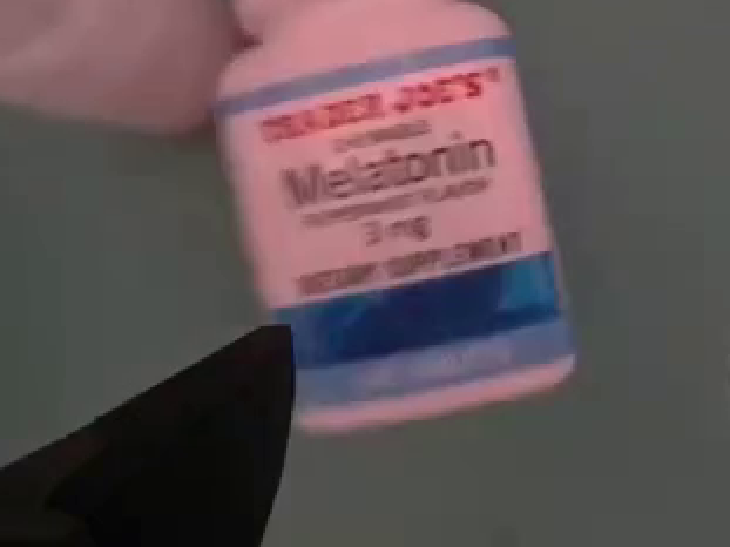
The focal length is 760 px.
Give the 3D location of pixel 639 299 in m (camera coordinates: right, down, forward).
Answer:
(0.058, 0.005, 0.154)

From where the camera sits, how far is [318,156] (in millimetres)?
125

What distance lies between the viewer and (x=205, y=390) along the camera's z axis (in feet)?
0.284

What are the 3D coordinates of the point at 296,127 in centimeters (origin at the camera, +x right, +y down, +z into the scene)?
(-1.1, -2.4, 12.5)

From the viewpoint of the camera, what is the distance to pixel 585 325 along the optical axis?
157 millimetres

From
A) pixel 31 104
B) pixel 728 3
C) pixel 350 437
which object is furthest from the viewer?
pixel 350 437

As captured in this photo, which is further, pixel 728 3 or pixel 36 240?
pixel 36 240

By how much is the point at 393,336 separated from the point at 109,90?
5.9 cm

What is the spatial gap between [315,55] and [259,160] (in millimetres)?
20

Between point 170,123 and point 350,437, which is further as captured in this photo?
point 350,437

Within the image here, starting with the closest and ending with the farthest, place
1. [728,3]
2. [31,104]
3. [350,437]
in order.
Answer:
[31,104], [728,3], [350,437]

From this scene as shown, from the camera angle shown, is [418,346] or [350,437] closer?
[418,346]

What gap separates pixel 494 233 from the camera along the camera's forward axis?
123mm

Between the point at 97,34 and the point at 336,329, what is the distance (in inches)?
2.31

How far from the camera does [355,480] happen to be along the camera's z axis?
0.168 metres

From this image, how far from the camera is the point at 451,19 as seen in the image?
0.118 metres

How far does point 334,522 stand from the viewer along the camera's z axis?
0.171m

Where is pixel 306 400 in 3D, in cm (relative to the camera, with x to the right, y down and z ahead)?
(-1.0, 2.2, 13.8)

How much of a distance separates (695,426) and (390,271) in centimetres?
8.0

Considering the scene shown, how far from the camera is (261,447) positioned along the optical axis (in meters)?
0.096

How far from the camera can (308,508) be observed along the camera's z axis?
17.1 centimetres

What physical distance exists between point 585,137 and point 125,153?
0.316 feet
